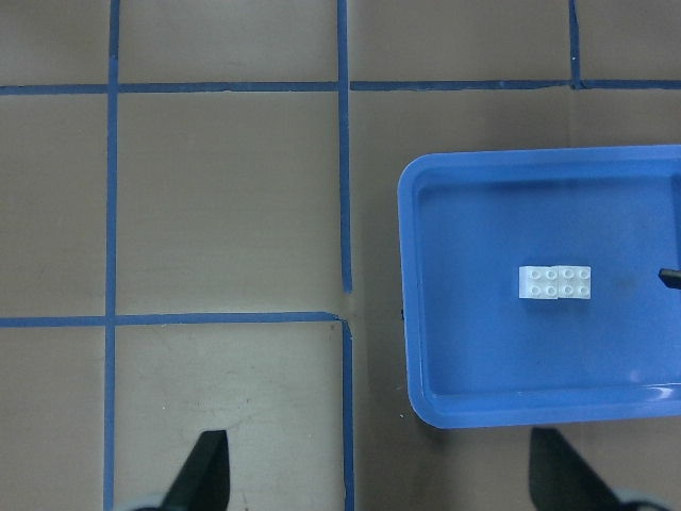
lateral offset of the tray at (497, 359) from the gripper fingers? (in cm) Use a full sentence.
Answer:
To line the gripper up with the tray at (497, 359), it needs to move 14.5 centimetres right.
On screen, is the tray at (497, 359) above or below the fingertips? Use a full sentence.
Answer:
In the image, the tray at (497, 359) is above the fingertips.
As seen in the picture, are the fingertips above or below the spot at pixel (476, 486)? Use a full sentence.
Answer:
In the picture, the fingertips are above the spot at pixel (476, 486).
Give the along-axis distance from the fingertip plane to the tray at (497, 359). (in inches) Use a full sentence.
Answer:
Measured along the approach axis, the fingertips are short of the tray at (497, 359) by 13.2 inches.
